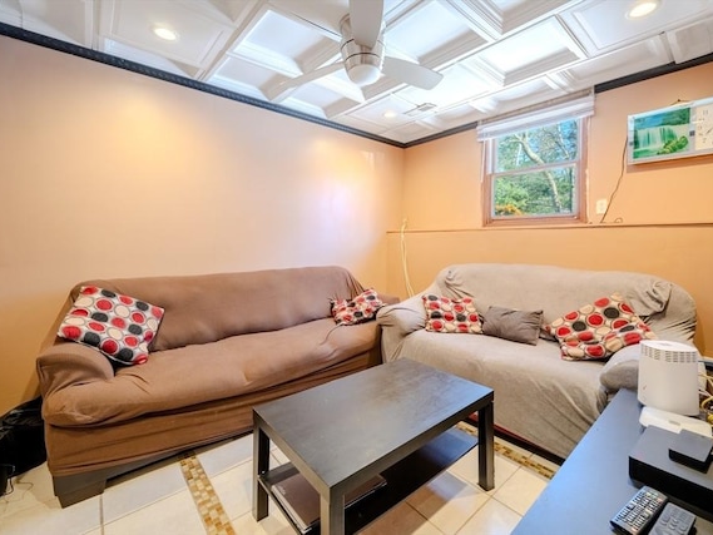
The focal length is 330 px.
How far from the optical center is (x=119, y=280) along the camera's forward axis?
7.80 ft

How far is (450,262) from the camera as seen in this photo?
3519mm

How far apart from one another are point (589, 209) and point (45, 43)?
4110mm

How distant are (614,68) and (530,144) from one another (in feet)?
2.78

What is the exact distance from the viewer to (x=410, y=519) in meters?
1.46

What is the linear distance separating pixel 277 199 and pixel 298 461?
2.53 meters

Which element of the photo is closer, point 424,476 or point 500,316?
point 424,476

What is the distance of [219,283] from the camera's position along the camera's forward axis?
2717mm

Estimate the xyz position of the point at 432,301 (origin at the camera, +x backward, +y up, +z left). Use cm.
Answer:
(-277, -28, -65)

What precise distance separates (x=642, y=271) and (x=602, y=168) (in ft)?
3.02

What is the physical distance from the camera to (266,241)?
3178 mm

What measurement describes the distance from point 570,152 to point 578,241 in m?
0.88

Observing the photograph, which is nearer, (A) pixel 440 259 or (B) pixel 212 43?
(B) pixel 212 43

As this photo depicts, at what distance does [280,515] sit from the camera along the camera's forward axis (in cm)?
149

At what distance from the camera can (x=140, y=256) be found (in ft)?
8.40

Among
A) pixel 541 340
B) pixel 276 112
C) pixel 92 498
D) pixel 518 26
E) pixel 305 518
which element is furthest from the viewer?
pixel 276 112

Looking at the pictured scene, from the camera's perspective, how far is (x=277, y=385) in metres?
2.13

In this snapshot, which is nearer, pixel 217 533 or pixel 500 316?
pixel 217 533

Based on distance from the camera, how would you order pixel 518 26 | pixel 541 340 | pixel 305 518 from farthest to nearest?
pixel 541 340 > pixel 518 26 > pixel 305 518

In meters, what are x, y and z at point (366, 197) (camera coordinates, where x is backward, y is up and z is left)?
(-3.93, 0.83, -0.13)

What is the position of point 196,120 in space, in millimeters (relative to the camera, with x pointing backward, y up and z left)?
(-2762, 1203, 1308)

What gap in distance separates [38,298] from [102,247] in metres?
0.47

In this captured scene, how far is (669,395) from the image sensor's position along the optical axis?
1217mm
